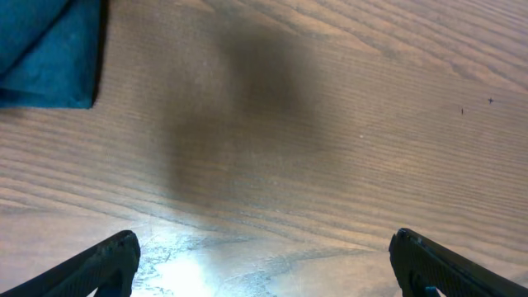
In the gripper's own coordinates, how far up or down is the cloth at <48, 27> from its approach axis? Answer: Up: 0.067 meters.
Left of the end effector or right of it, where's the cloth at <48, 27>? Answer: Left.
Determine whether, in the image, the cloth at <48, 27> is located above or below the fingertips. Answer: Above.
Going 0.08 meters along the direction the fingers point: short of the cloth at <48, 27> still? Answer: Yes.
